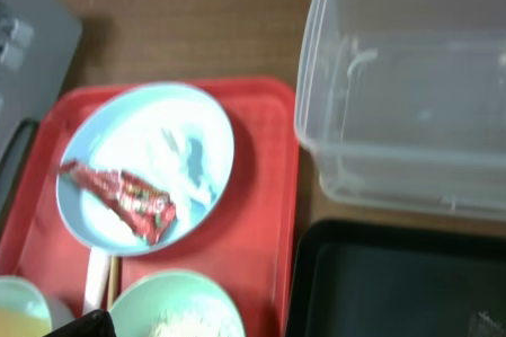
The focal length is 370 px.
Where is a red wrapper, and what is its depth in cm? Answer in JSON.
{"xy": [143, 206], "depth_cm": 34.6}
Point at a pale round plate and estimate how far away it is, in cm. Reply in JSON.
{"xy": [118, 141], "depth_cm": 39.1}
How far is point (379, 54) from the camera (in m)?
0.377
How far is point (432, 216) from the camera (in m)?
0.310
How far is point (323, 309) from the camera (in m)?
0.299
